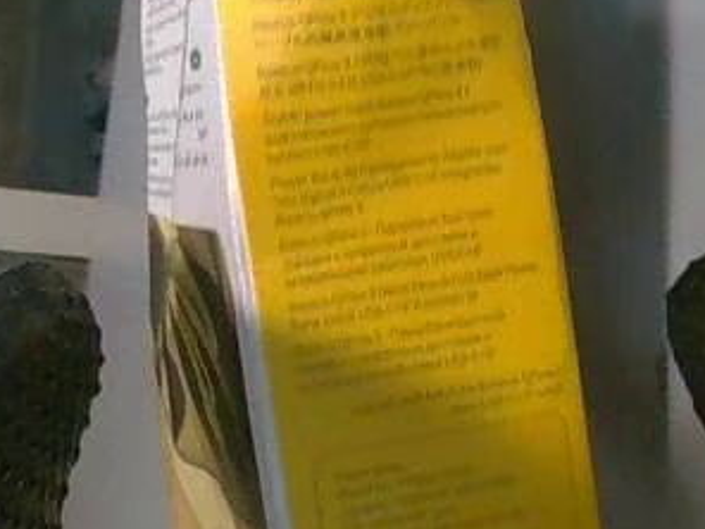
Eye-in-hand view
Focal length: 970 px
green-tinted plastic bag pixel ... Not in this picture
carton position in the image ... (375, 258)
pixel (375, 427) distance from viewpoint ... 98 millimetres
